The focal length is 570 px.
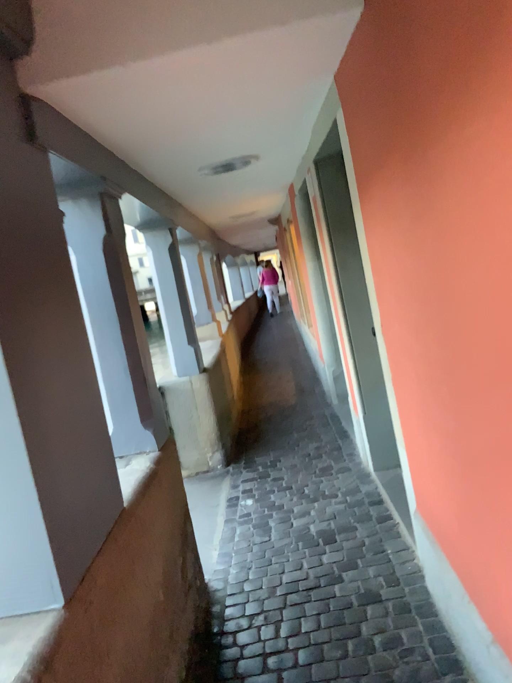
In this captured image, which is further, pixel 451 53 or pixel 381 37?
pixel 381 37

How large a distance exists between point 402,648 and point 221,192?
10.8ft

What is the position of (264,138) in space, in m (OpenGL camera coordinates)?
(0.05, 0.98, -2.85)

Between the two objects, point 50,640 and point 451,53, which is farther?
point 50,640

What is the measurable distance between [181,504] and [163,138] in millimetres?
1628

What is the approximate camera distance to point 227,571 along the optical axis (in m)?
2.79

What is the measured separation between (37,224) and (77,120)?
22.7 inches

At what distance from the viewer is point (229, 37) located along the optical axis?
1558mm

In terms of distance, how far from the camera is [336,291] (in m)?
3.57

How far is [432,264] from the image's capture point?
1379 mm

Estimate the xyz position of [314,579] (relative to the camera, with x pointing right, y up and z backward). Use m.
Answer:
(0.27, -1.09, -2.55)

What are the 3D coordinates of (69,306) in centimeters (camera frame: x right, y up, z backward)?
(-55, 8, -170)

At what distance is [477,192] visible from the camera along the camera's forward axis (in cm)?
100

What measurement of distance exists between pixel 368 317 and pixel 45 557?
8.01ft

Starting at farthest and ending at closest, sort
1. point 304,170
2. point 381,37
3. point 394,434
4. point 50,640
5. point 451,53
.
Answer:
point 304,170 > point 394,434 > point 381,37 > point 50,640 > point 451,53

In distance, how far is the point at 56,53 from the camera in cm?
159

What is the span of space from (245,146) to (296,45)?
1.27 meters

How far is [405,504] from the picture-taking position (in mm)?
3025

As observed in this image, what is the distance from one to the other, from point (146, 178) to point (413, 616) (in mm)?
2508

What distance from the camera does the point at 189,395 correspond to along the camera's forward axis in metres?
4.27

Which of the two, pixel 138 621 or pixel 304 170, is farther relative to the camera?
pixel 304 170

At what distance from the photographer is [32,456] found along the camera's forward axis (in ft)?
4.26

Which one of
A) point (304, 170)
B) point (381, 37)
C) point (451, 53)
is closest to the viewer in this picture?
point (451, 53)
